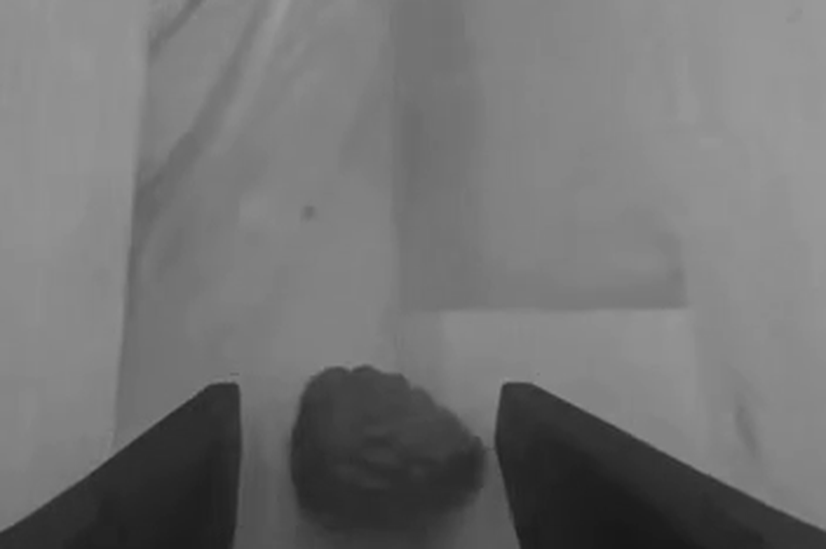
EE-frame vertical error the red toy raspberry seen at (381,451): down by 0.3 cm
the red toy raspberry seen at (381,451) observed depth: 10.5 cm
